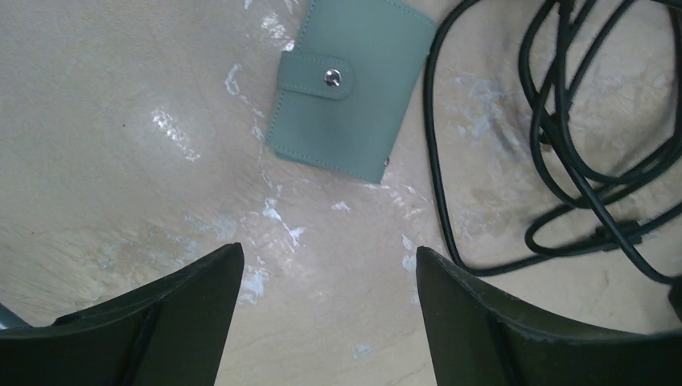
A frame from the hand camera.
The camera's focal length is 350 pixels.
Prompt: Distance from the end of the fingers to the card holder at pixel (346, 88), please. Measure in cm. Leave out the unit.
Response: 10.1

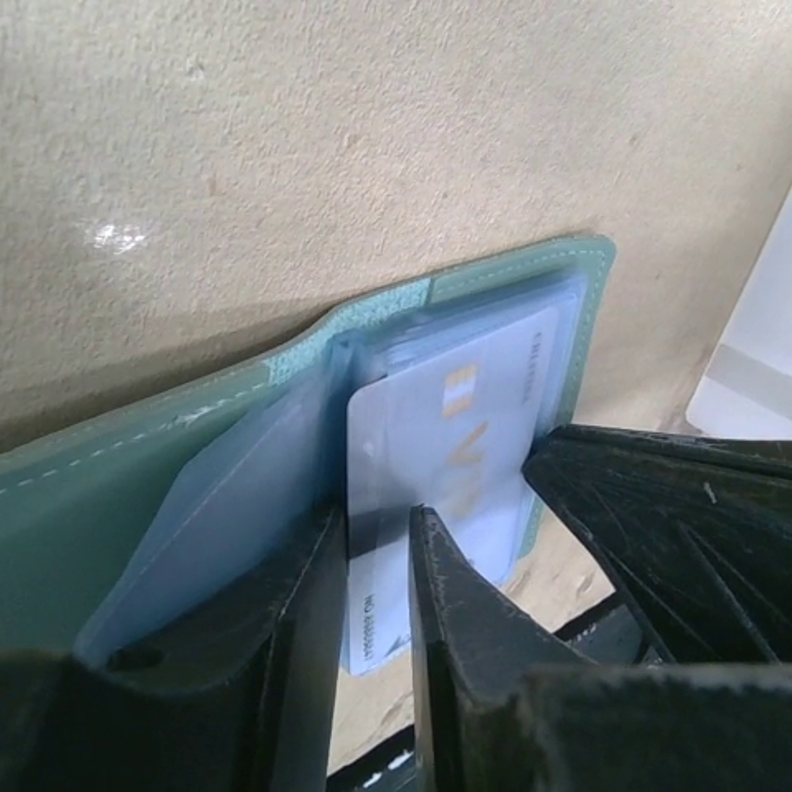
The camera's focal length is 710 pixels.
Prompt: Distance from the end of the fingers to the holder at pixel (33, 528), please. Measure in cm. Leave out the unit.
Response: 6.8

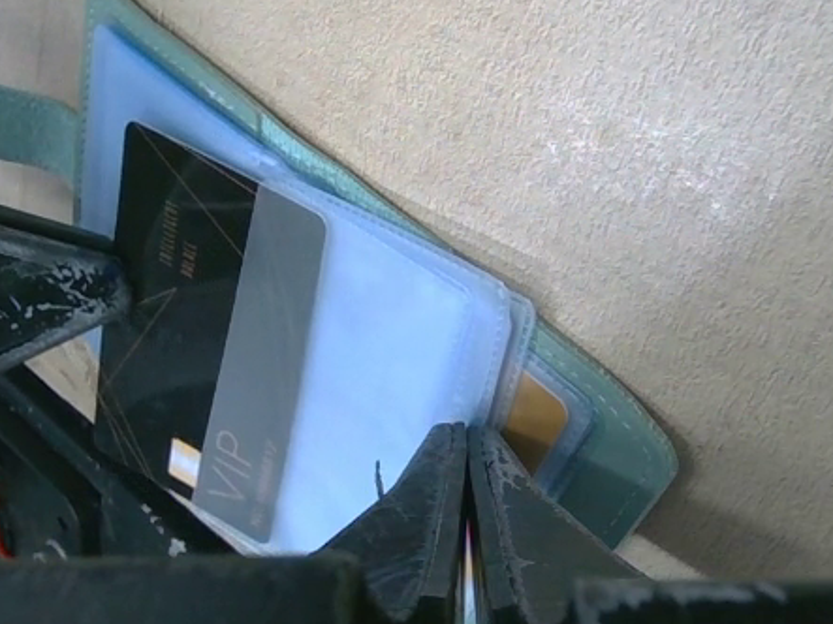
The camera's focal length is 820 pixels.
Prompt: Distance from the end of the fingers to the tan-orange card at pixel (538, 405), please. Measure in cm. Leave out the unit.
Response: 1.7

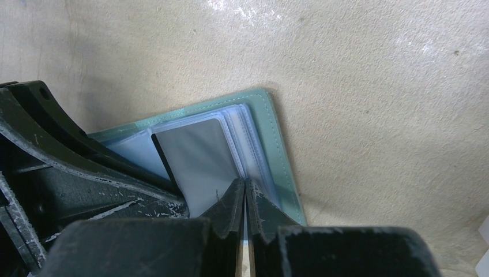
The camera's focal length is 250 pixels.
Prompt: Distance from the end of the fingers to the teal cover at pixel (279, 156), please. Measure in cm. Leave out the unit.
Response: 2.7

